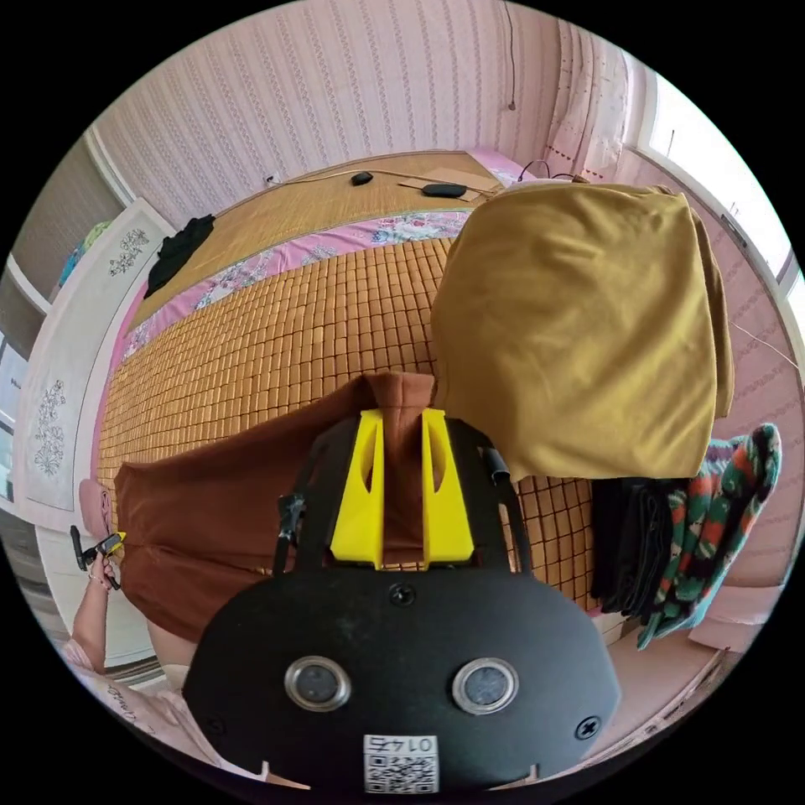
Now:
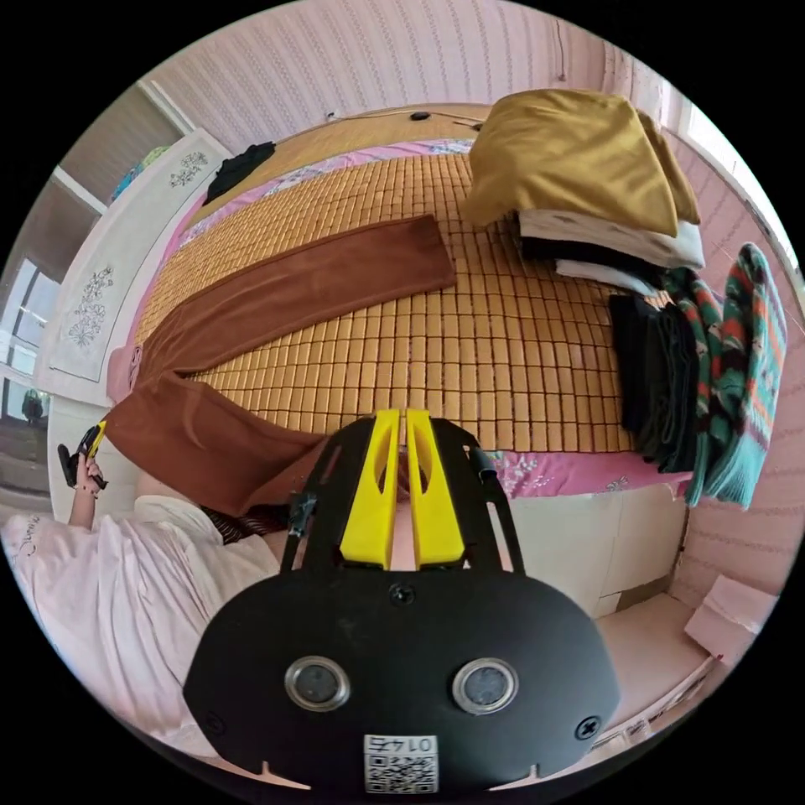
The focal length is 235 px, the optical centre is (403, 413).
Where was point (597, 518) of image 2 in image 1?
hidden
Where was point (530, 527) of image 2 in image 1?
hidden
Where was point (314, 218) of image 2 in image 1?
[250, 362]
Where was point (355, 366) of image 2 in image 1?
hidden
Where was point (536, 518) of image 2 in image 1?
hidden
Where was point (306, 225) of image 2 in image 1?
[243, 373]
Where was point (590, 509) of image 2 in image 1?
hidden
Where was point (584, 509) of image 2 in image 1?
hidden
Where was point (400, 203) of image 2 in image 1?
[343, 342]
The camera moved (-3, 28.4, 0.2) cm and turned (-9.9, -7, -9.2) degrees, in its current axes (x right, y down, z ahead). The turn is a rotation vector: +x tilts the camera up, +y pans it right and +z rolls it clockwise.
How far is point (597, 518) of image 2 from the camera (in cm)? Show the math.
In image 1: hidden, so can't triangulate
Estimated depth ≈ 76.5 cm
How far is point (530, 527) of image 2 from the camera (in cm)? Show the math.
In image 1: hidden, so can't triangulate
Estimated depth ≈ 81.3 cm
